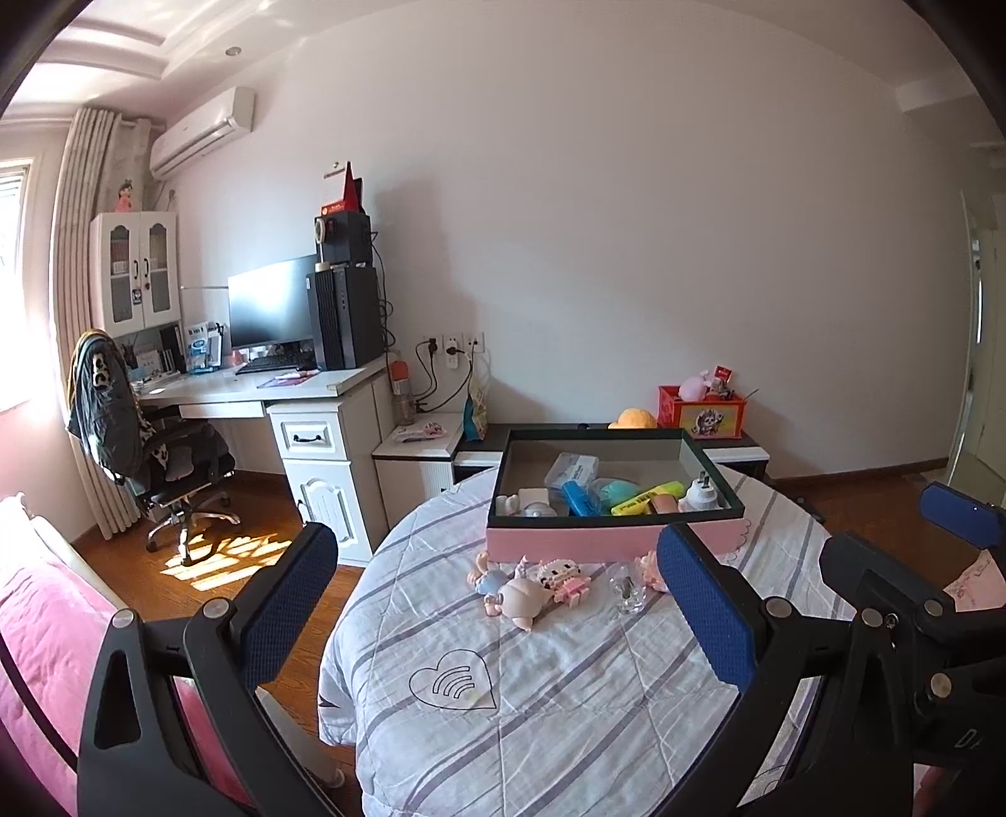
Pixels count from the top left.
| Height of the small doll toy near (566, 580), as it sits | 2.2 cm |
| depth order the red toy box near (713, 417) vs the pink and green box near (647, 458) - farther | The red toy box |
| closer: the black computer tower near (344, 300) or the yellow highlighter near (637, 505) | The yellow highlighter |
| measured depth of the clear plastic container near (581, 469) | 49.5 cm |
